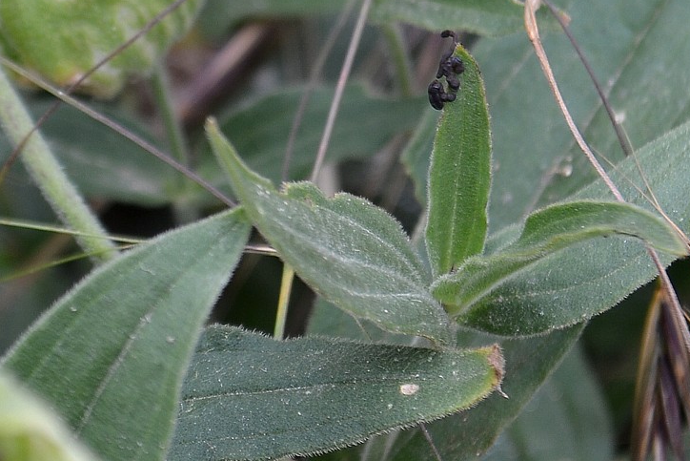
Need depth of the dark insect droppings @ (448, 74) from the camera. It's 0.110 metres away.
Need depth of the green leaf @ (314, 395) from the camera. It's 0.105 metres away.
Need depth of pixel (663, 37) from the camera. It's 0.137 metres away.
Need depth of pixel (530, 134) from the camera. It's 0.131 metres away.
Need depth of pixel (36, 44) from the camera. It's 0.131 metres away.
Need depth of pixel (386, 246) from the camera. It's 0.105 metres away.
